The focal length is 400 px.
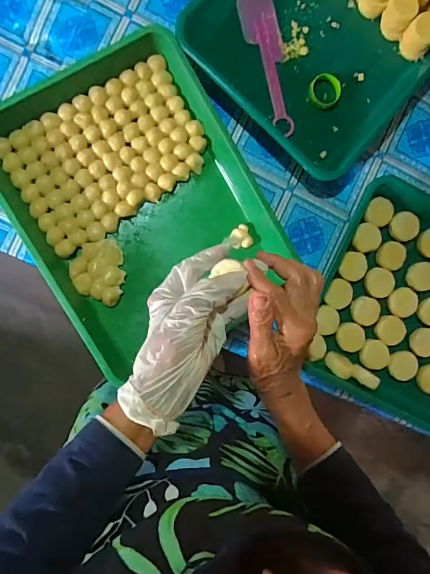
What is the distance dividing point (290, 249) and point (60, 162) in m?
0.304

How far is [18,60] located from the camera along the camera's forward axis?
53.9cm

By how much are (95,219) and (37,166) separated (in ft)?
0.306

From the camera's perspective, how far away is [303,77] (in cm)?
53.8

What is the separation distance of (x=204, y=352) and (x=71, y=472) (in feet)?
0.481

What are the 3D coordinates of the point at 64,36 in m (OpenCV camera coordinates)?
(-0.203, -0.338, 0.549)

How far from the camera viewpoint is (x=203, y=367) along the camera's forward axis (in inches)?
14.66

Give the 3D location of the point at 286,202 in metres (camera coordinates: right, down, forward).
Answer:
(0.097, -0.114, 0.542)

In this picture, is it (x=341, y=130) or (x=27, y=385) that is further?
(x=27, y=385)

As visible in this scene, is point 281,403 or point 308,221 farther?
point 308,221

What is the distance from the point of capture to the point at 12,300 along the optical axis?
1239 millimetres

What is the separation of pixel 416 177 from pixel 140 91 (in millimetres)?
388

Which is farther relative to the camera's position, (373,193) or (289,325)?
(373,193)

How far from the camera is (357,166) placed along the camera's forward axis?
1.811ft

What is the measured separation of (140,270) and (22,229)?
0.146m

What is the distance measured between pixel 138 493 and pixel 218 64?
19.54 inches

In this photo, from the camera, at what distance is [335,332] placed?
53.6cm

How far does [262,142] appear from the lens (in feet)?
1.772

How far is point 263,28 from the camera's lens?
52.7 centimetres

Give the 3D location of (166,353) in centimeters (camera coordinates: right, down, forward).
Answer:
(-4.2, 5.8, 34.9)

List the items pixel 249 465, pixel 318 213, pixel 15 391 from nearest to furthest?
1. pixel 249 465
2. pixel 318 213
3. pixel 15 391

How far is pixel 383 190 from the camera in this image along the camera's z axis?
523 mm

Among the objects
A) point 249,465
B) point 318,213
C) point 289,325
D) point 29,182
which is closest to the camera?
point 289,325
